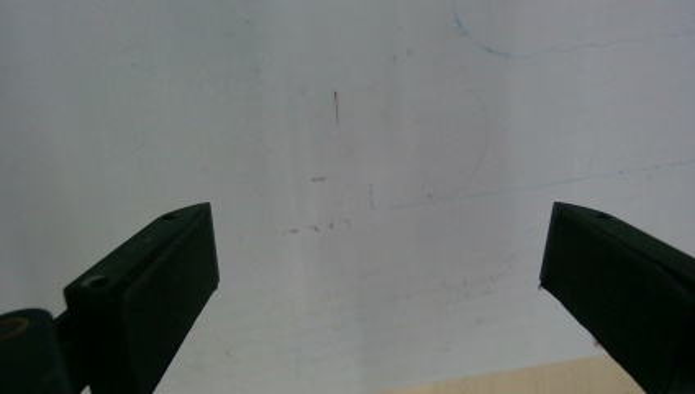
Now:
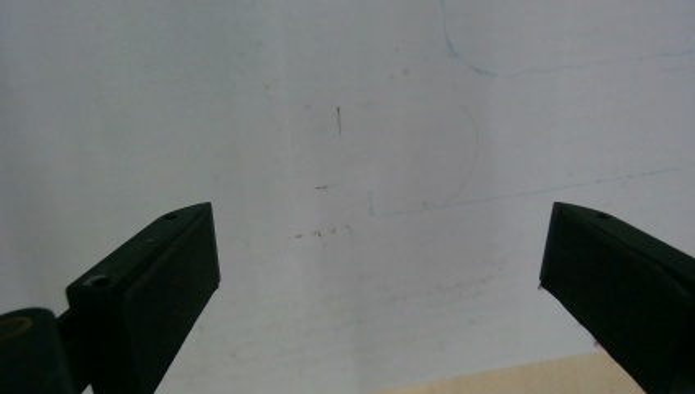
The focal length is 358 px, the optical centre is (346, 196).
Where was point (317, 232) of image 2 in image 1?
[314, 226]
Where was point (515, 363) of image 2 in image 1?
[525, 364]
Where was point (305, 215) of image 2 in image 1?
[301, 209]
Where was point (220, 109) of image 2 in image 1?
[207, 94]
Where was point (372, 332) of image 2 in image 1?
[373, 331]
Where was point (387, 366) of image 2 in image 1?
[389, 366]
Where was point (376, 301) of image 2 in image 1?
[377, 299]
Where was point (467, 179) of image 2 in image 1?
[477, 170]
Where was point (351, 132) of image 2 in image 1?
[350, 119]
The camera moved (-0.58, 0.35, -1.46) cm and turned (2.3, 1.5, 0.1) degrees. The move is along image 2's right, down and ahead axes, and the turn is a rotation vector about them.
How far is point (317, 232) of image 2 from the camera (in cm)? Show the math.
Match in image 1: (314, 226)
Lens distortion: small
With the camera's turn undone = (314, 226) rotated by (-2.3, -1.5, -0.1) degrees = (304, 241)
Disparity in x = 304 - 317 = -13 px
Pixels from centre = 304 - 346 = -42 px
Depth = (focal length × move right - pixels from centre × move ahead) / disparity = (358 × (-0.58) - (-42) × (-1.46)) / (-13) = (-207.64 - 61.32) / (-13) = -268.96 / (-13) = 20.7 cm
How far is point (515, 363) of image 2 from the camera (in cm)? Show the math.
Match in image 1: (525, 364)
Lens distortion: small
With the camera's turn undone = (525, 364) rotated by (-2.3, -1.5, -0.1) degrees = (517, 379)
Disparity in y = 379 - 363 = 16 px
Pixels from centre = 379 - 196 = 183 px
Depth = (focal length × move down - pixels from centre × move ahead) / disparity = (358 × 0.35 - 183 × (-1.46)) / 16 = (125.3 - (-267.18)) / 16 = 392.48 / 16 = 24.5 cm
